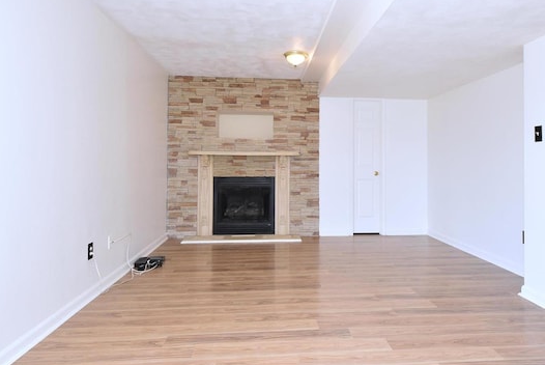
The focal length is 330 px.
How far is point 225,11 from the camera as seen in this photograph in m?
2.48

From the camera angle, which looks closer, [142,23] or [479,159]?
[142,23]

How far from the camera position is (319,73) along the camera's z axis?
4.18 meters

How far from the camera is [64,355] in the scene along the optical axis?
6.10 feet

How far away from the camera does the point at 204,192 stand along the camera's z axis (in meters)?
4.69

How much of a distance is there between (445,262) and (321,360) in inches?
89.3

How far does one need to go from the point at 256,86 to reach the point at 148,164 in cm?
184

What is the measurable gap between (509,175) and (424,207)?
1747 millimetres

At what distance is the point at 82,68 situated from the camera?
2345mm

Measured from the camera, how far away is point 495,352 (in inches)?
68.6

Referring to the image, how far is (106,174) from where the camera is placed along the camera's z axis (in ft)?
9.00

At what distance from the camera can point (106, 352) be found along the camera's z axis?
1.88 meters

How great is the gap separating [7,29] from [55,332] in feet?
5.56

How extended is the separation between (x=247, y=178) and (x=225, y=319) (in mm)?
2730

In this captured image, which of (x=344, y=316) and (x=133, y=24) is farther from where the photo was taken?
(x=133, y=24)

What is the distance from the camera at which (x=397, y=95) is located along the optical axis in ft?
14.5

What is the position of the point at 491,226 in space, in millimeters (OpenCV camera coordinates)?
(2342, 468, 3351)

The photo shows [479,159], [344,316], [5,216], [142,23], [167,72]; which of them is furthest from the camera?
[167,72]

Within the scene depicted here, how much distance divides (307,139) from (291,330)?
10.2ft

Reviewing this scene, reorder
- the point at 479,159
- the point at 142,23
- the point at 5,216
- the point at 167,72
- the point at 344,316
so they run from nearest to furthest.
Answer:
the point at 5,216 < the point at 344,316 < the point at 142,23 < the point at 479,159 < the point at 167,72

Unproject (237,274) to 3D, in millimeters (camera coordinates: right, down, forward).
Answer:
(-316, 854, 3149)

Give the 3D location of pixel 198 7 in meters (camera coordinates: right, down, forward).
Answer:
(-0.55, -1.31, 2.43)
